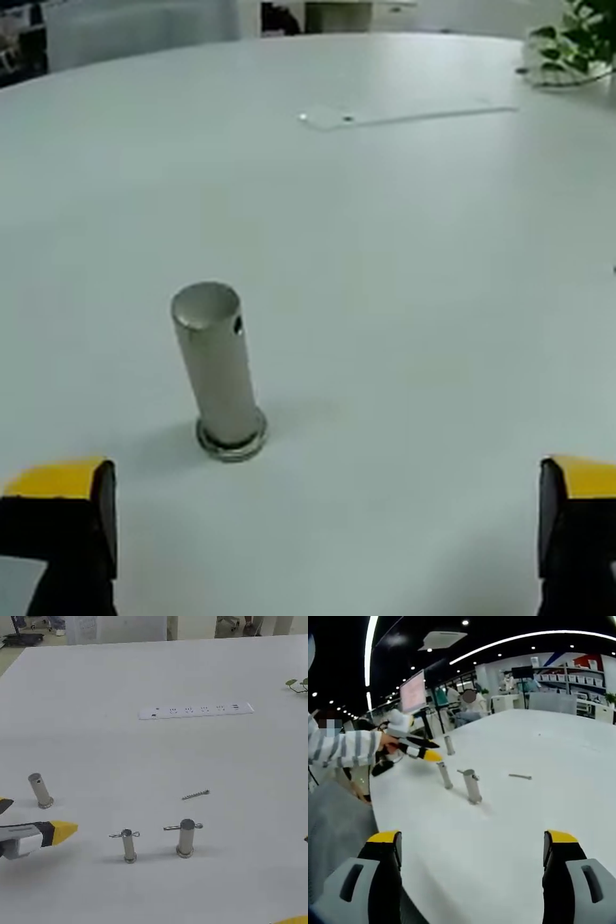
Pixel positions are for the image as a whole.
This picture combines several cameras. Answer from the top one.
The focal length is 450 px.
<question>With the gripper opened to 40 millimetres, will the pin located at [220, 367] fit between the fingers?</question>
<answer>yes</answer>
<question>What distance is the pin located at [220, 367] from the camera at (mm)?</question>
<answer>About 125 millimetres.</answer>
